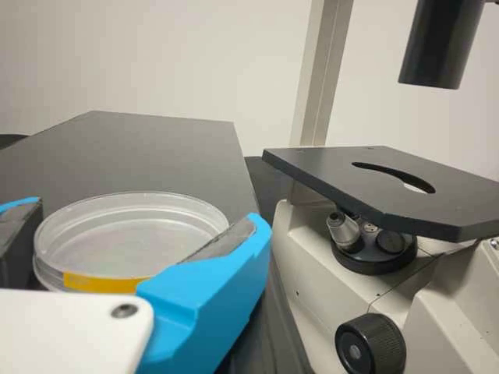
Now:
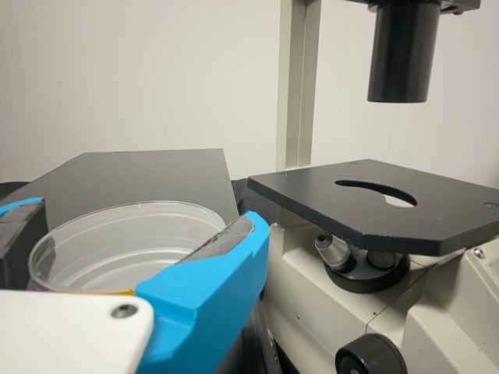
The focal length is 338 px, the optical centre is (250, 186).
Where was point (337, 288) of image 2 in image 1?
[342, 268]
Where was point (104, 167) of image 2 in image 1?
[115, 126]
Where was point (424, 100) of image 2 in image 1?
[456, 88]
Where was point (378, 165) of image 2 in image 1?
[394, 152]
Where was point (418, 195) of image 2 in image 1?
[436, 183]
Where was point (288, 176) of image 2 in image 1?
[305, 153]
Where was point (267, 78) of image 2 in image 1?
[283, 56]
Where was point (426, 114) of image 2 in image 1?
[439, 111]
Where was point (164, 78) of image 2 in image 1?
[179, 44]
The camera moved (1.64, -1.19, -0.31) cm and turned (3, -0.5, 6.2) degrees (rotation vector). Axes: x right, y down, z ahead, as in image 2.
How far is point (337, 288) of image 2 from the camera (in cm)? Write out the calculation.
Match in image 1: (342, 268)
Lens distortion: small
Without the rotation = (342, 268) rotated by (-3, 0.5, -6.2) degrees = (356, 276)
Disparity in x = 356 − 337 = 19 px
Pixels from centre = 356 − 250 = 106 px
Depth = (focal length × move right − pixels from centre × move ahead) / disparity = (338 × 1.64 − 106 × (-0.31)) / 19 = (554.32 − (-32.86)) / 19 = 587.18 / 19 = 30.9 cm
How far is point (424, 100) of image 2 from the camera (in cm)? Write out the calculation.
Match in image 1: (456, 88)
Lens distortion: small
Without the rotation = (456, 88) rotated by (-3, 0.5, -6.2) degrees = (446, 85)
Disparity in x = 446 − 424 = 22 px
Pixels from centre = 446 − 250 = 196 px
Depth = (focal length × move right − pixels from centre × move ahead) / disparity = (338 × 1.64 − 196 × (-0.31)) / 22 = (554.32 − (-60.76)) / 22 = 615.08 / 22 = 28.0 cm
